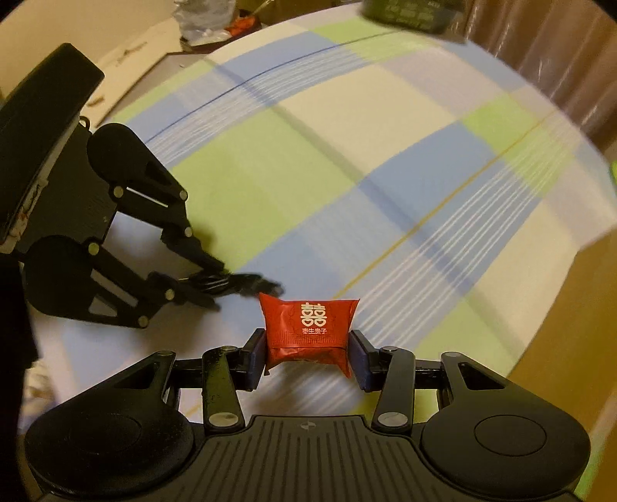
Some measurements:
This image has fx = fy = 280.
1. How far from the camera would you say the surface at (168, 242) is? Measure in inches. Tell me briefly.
The estimated depth of the surface at (168, 242) from the camera is 7.3 in.
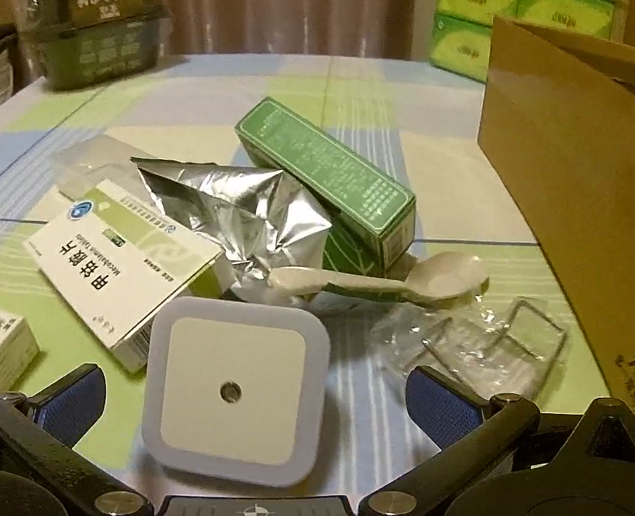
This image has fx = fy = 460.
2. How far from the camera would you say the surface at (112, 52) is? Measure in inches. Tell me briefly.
The estimated depth of the surface at (112, 52) from the camera is 20.8 in.
